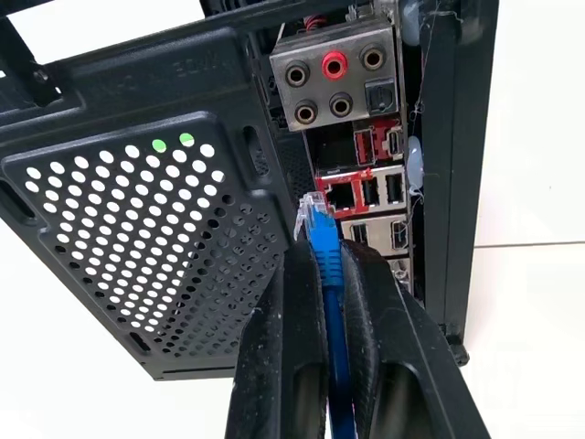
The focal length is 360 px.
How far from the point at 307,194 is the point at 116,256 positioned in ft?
0.31

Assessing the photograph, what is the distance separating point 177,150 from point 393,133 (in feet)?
0.24

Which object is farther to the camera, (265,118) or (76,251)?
(76,251)

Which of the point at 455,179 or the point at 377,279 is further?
the point at 455,179

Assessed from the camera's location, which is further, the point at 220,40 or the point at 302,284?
the point at 220,40

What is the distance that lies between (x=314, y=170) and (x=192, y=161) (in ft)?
0.14

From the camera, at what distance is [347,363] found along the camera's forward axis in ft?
0.24

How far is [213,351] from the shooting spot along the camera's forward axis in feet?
0.68

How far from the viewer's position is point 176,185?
5.32 inches

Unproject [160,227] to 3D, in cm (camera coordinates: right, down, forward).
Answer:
(-5.3, 0.3, 14.9)

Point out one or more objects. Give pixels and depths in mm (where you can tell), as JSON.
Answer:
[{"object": "blue ethernet cable", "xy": [325, 266]}, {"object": "red-framed port", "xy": [343, 195], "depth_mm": 140}]

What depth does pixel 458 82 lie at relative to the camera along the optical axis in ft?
0.35

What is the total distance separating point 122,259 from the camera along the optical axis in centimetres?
16.2

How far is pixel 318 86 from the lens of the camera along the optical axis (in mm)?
113

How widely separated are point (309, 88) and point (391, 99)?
0.03 meters

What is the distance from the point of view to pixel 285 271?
0.08m

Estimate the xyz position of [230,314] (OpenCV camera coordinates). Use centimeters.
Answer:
(-2.9, 4.9, 18.5)

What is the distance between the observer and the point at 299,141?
12.8cm
